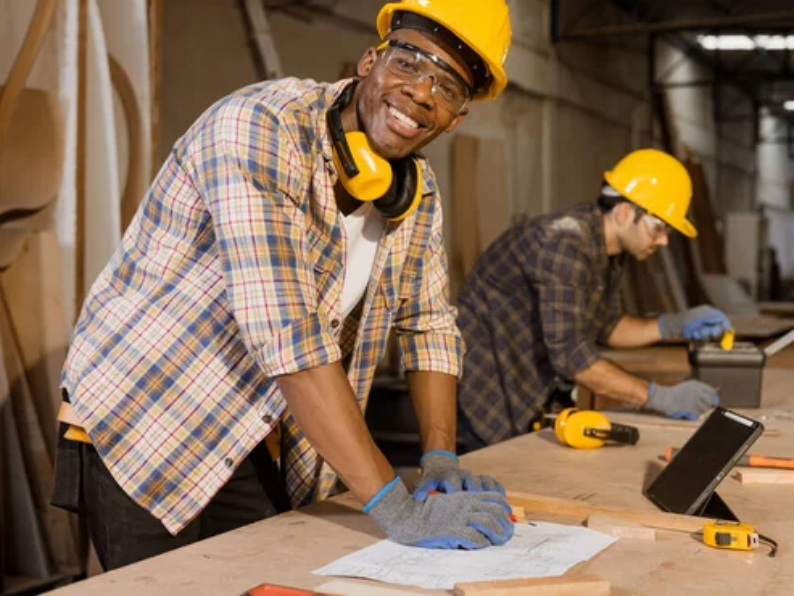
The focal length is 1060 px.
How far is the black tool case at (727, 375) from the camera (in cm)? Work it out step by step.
Endpoints: (688, 360), (766, 360)
True size ≈ 24.3 cm
Size in the image = 766 − 688 = 78 px
Distance = focal length × true size / size in the image = 1060 × 24.3 / 78 = 330.2 cm
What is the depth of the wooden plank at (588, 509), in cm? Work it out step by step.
Endpoints: (509, 501), (702, 526)
True size ≈ 35.2 cm
Size in the image = √((702 − 509)² + (526 − 501)²) = 195 px
Distance = focal length × true size / size in the image = 1060 × 35.2 / 195 = 191.3 cm
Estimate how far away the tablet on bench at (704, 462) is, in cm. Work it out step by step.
Endpoints: (719, 406), (684, 515)
True size ≈ 21.8 cm
Size in the image = √((719 − 684)² + (515 − 406)²) = 114 px
Distance = focal length × true size / size in the image = 1060 × 21.8 / 114 = 202.7 cm
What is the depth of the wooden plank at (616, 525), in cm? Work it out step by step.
Endpoints: (586, 520), (655, 538)
True size ≈ 12.1 cm
Size in the image = √((655 − 586)² + (538 − 520)²) = 71 px
Distance = focal length × true size / size in the image = 1060 × 12.1 / 71 = 180.6 cm
